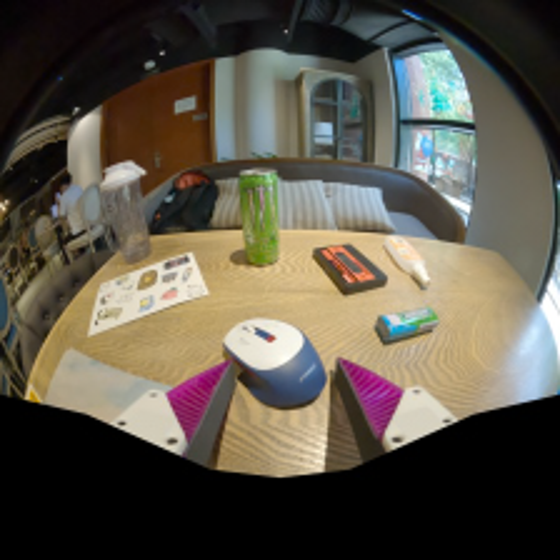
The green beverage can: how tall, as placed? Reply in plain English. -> It stands 14.8cm high.
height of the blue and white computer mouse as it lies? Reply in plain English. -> Its top is 4.3cm up.
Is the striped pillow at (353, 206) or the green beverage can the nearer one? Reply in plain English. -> The green beverage can is closest.
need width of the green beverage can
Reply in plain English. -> About 4.9cm.
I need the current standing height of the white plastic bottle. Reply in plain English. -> Its top is 2.1cm up.
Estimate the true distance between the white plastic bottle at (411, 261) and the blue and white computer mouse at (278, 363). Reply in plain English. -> Somewhere around 30.5cm.
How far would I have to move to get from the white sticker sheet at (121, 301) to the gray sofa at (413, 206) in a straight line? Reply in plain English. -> About 151.5cm apart.
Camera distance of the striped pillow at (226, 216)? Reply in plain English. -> Roughly 112.1cm from the viewpoint.
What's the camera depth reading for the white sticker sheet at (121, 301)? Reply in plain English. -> Around 29.0cm.
